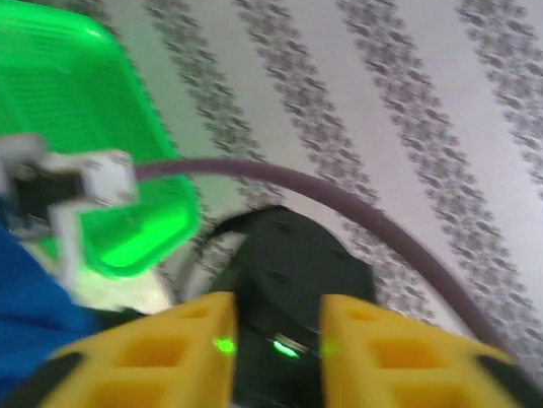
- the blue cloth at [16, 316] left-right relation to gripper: Left
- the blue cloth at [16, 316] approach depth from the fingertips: 0.04 m
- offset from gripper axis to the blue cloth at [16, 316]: 0.10 m left, 0.04 m down
